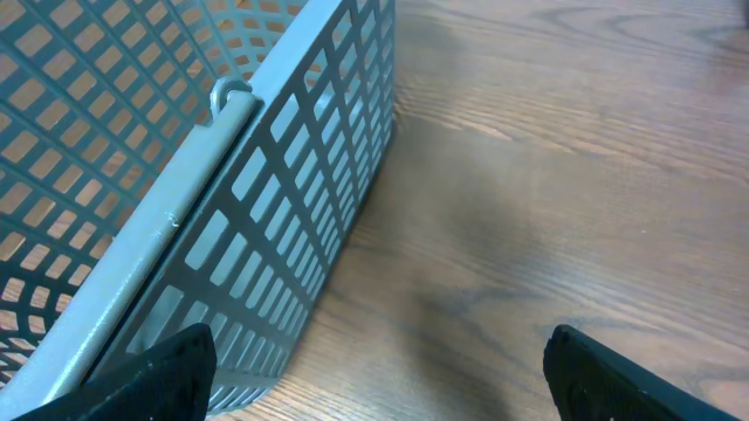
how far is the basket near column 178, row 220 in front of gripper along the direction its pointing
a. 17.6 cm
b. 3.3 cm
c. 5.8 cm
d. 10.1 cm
b.
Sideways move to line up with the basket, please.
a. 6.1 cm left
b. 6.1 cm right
a.
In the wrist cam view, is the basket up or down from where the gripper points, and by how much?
1.8 cm up
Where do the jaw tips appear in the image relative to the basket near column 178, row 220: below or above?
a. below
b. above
a.
